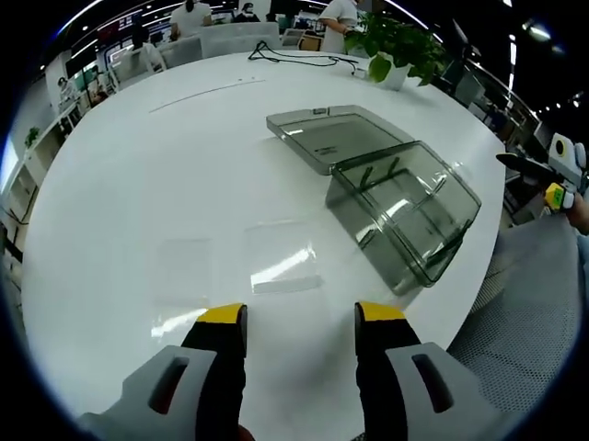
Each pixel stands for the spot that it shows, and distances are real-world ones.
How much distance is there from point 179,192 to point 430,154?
298 mm

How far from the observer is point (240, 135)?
23.4cm

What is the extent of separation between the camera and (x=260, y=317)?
0.122 m

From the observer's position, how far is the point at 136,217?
0.149m

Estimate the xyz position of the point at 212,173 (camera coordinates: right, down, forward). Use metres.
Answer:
(-0.094, -0.050, 0.191)

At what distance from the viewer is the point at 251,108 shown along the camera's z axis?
281 millimetres

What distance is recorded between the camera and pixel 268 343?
0.112 meters

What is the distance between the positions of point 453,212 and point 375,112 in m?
0.262

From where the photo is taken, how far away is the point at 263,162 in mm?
207

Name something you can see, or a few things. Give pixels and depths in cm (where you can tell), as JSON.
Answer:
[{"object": "clear divider", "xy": [283, 257]}, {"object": "open box", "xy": [364, 230], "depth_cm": 14.3}]

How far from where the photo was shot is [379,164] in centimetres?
19.1

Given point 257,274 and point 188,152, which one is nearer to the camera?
point 257,274

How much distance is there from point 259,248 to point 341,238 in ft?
0.232

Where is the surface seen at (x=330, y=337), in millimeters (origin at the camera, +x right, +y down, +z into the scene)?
(23, 85, 119)

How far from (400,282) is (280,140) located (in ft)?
0.688

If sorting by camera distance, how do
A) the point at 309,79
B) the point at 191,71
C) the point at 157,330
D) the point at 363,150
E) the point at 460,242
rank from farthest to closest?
the point at 191,71
the point at 309,79
the point at 363,150
the point at 460,242
the point at 157,330

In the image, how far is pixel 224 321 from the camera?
8.5cm
